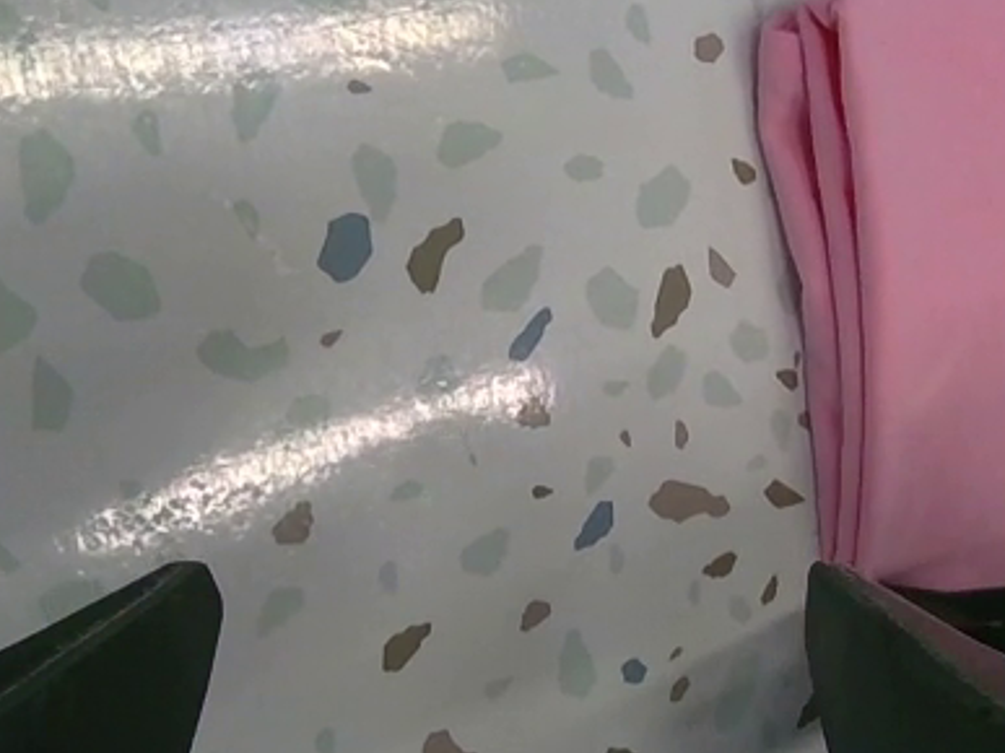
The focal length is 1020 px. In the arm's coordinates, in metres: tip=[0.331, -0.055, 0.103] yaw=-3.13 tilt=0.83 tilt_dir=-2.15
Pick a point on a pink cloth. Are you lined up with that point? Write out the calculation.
Pink cloth: pixel (998, 144)
Where the gripper would land if lowered vertically: (296, 455)
Offset right in the image ~ 0.217 m
Offset up in the image ~ 0.078 m
Image right, in the arm's axes = (cos(yaw), sin(yaw)) = (cos(-3.13), sin(-3.13)) = (-1.000, -0.012)
Image up, in the arm's axes = (-sin(yaw), cos(yaw)) = (0.012, -1.000)
Move = offset right * image right + offset up * image up = 0.217 * (-1.000, -0.012) + 0.078 * (0.012, -1.000) = (-0.216, -0.081) m
Target = tip + move = (0.331, -0.055) + (-0.216, -0.081) = (0.115, -0.136) m
Length of the move = sqrt((-0.216)**2 + (-0.081)**2) = 0.231 m
Lined up (within 0.02 m)? 0.231 >= 0.02, so no
